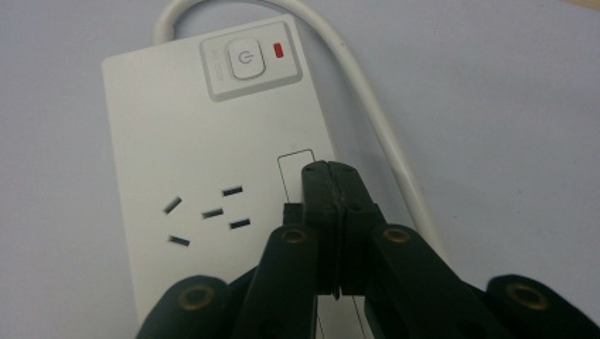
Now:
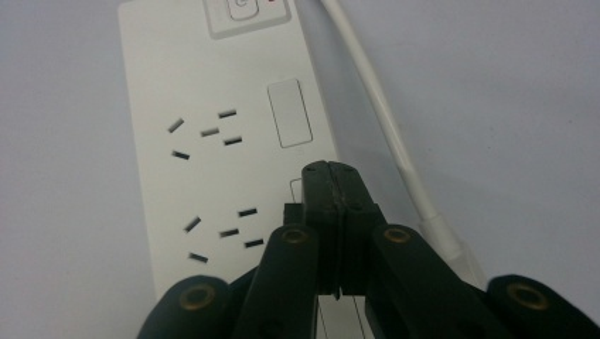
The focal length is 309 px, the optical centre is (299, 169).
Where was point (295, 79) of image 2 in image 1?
[308, 150]
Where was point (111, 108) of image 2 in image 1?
[94, 169]
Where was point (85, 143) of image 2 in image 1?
[64, 211]
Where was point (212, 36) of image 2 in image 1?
[213, 97]
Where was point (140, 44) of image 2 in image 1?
[129, 105]
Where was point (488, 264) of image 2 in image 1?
out of view
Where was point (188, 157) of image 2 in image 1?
[187, 243]
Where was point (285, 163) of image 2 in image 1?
hidden
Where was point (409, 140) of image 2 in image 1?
[431, 209]
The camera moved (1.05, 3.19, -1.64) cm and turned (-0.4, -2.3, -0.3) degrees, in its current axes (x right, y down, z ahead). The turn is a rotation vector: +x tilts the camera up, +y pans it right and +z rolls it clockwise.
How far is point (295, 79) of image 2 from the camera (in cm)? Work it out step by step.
Match in image 1: (308, 150)
Lens distortion: small
Without the rotation = (308, 150) rotated by (0.4, 2.3, 0.3) degrees = (321, 148)
Parallax in y = 148 − 79 = 69 px
Pixels from centre = 148 − 169 = -21 px
Depth = (focal length × move down − pixels from centre × move ahead) / parallax = (309 × 3.19 − (-21) × (-1.64)) / 69 = (985.71 − 34.44) / 69 = 951.27 / 69 = 13.8 cm
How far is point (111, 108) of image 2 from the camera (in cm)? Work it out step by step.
Match in image 1: (94, 169)
Lens distortion: small
Without the rotation = (94, 169) rotated by (0.4, 2.3, 0.3) degrees = (111, 166)
Parallax in y = 166 − 108 = 58 px
Pixels from centre = 166 − 169 = -3 px
Depth = (focal length × move down − pixels from centre × move ahead) / parallax = (309 × 3.19 − (-3) × (-1.64)) / 58 = (985.71 − 4.92) / 58 = 980.79 / 58 = 16.9 cm
